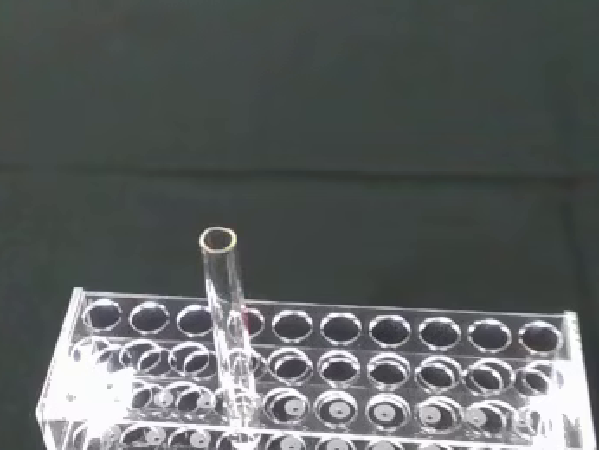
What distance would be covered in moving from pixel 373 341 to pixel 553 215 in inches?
8.35

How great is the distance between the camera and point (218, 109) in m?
0.77

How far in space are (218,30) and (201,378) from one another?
400 millimetres

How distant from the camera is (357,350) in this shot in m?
0.52

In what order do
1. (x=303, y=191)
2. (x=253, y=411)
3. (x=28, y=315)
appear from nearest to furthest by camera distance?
(x=253, y=411) < (x=28, y=315) < (x=303, y=191)

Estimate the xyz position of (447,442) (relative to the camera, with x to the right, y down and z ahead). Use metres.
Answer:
(0.071, 0.104, 0.502)

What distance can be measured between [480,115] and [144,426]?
1.180 ft

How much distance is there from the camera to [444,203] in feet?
2.27

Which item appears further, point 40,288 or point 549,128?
point 549,128

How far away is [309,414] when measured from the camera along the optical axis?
0.51m

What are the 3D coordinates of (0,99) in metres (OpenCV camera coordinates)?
(-0.219, -0.092, 0.779)

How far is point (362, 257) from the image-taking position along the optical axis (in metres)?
0.65

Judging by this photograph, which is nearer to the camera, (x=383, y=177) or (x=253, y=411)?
(x=253, y=411)

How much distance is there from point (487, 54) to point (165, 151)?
259 mm

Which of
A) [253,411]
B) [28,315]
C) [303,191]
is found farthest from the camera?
[303,191]

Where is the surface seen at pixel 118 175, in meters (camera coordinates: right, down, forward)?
(-0.122, -0.033, 0.714)

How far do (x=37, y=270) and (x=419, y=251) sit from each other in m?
0.24

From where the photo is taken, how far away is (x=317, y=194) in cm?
69.7

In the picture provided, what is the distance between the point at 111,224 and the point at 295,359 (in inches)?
8.28

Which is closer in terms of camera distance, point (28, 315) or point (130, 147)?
point (28, 315)

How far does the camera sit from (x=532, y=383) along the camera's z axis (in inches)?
19.94

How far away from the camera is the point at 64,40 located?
2.743 feet

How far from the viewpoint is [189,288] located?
635 mm
